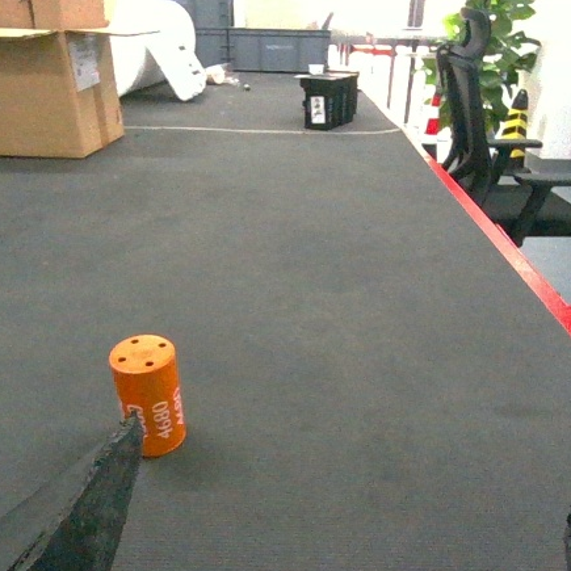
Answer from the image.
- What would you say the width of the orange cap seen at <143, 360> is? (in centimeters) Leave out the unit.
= 4.0
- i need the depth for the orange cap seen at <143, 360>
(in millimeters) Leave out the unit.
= 356
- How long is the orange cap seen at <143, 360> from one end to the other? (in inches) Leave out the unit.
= 3.5
